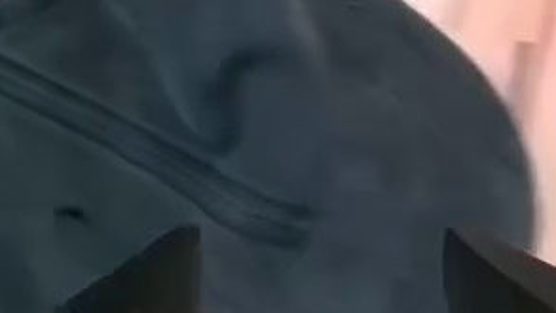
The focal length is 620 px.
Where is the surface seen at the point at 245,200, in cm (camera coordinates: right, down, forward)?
(-0.9, 1.2, 17.0)

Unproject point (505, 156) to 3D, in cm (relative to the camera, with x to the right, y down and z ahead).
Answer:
(7.4, 0.0, 20.1)

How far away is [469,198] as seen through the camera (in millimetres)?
194

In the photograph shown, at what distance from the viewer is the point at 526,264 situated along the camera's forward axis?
0.089 m

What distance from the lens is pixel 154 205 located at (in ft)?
0.544

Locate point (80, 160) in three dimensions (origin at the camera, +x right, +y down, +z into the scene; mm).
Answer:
(-55, 1, 169)

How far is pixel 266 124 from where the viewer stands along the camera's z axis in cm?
16.5

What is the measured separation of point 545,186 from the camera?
0.753ft

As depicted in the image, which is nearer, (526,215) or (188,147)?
(188,147)

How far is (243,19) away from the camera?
0.517 feet

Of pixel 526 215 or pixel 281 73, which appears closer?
pixel 281 73

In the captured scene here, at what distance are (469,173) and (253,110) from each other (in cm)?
7.6

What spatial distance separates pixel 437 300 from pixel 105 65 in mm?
123

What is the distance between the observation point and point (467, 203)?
19.3cm

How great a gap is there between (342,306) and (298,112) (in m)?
0.063

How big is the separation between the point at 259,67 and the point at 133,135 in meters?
0.039

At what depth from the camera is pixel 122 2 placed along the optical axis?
0.518 feet

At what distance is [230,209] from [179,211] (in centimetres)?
1.4

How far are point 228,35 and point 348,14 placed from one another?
4.4 centimetres

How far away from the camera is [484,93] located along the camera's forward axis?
20.2 centimetres
